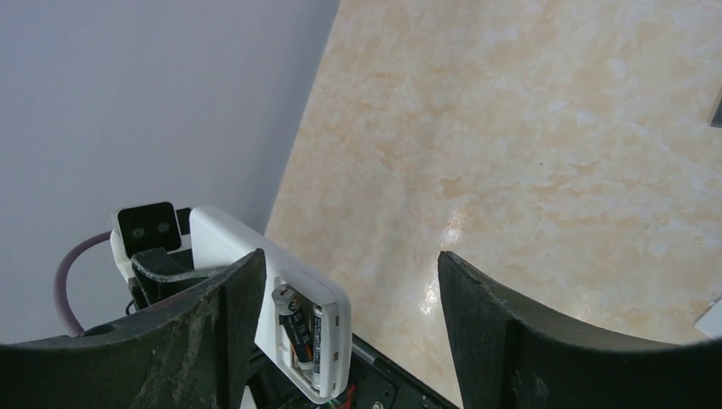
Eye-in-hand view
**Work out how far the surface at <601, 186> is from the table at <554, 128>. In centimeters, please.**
8.1 centimeters.

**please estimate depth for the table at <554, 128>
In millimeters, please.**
409 millimeters.

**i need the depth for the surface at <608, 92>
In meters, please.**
0.383 meters.

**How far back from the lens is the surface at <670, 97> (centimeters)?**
35.0 centimeters.

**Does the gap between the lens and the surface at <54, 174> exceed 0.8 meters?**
No.

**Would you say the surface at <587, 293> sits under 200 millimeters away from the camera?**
No.

